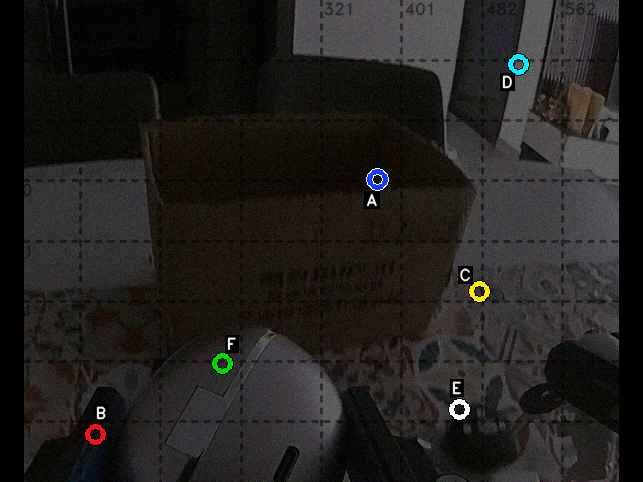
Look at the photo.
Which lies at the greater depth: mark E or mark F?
mark E

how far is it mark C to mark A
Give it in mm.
about 163 mm

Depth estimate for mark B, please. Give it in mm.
about 84 mm

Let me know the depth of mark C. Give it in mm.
about 490 mm

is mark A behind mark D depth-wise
no

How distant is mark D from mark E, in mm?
about 2981 mm

